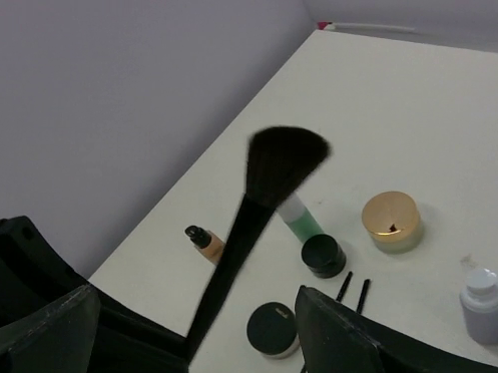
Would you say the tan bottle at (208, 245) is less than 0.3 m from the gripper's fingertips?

No

